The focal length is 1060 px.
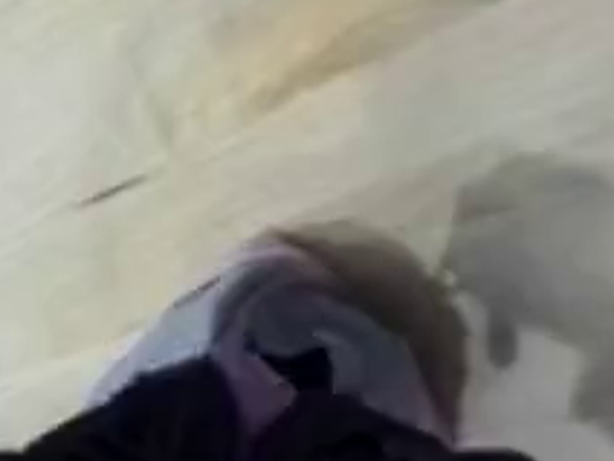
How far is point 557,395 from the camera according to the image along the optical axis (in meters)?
0.264

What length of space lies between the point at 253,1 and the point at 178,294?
0.093 metres

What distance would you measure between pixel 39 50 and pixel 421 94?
137mm

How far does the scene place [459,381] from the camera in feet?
0.915

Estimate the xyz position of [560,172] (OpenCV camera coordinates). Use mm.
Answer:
(58, -13, 253)

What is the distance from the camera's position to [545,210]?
0.841 feet

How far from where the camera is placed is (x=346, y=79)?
0.280 metres

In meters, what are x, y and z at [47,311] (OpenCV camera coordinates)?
(-0.091, 0.028, 0.364)

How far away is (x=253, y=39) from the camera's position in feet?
0.960

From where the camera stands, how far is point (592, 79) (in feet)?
0.803

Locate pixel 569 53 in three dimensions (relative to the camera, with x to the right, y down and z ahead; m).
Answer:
(0.058, -0.039, 0.246)

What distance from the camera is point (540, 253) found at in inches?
10.22

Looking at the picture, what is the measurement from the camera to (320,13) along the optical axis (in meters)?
0.280

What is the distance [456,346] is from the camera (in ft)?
0.910
